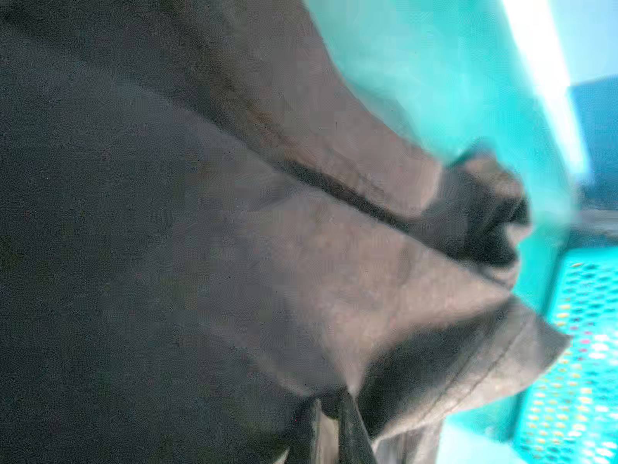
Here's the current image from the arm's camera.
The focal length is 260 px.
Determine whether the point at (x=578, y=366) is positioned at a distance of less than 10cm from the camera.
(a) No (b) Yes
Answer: (a) No
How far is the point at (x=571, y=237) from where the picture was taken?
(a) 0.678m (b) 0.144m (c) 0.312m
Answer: (c) 0.312m
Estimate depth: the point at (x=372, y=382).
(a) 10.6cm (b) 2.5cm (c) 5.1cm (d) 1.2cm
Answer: (a) 10.6cm
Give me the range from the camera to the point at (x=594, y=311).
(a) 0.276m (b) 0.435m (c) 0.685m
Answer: (a) 0.276m
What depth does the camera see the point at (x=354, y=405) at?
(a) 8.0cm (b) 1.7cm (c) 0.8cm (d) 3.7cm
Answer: (a) 8.0cm
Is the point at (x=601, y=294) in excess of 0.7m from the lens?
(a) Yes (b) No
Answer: (b) No
